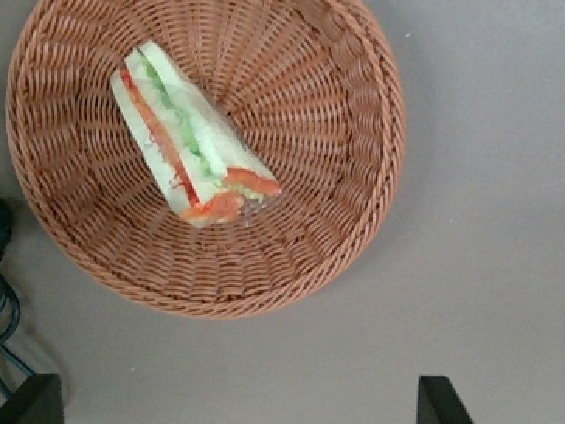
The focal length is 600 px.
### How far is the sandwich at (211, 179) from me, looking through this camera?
38.3 cm

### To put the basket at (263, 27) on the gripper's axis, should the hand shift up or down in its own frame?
up

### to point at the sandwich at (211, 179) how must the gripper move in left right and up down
3.6 cm left; 2.3 cm up

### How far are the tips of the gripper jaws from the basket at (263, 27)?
34.3 cm

